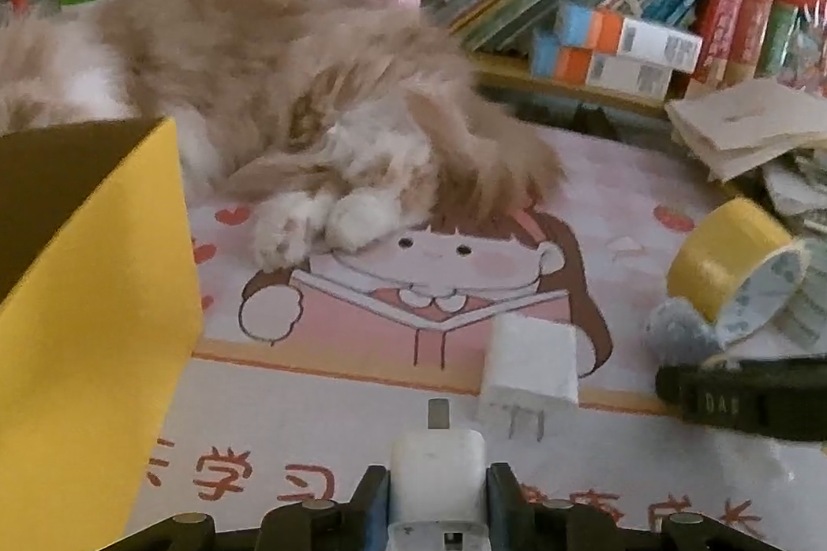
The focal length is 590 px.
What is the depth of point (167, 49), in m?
0.358
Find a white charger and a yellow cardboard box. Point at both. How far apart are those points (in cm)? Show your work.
White charger: pixel (439, 519), depth ≈ 12.7 cm
Yellow cardboard box: pixel (39, 263), depth ≈ 13.8 cm
Offset in the image plane ≈ 12.9 cm
Depth offset = 13.8 - 12.7 = 1.1 cm
Straight-line distance = √(offset in the image plane² + depth offset²) = √(12.9² + 1.1²) = 12.9 cm
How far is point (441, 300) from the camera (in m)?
0.332
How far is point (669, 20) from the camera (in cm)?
53.6
